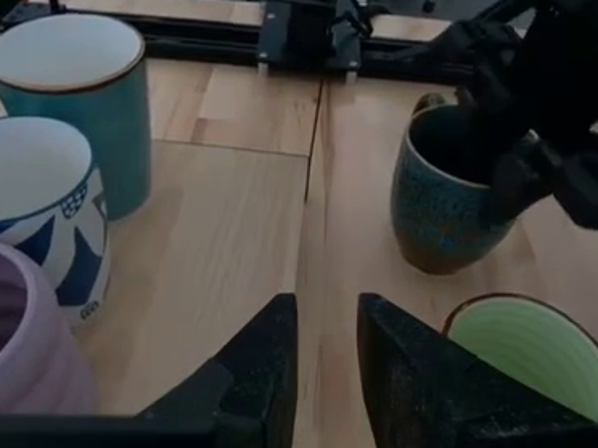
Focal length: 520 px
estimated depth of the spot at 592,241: 0.475 m
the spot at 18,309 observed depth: 0.239 m
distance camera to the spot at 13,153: 0.261 m
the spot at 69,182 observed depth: 0.249 m
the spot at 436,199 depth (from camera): 0.354 m
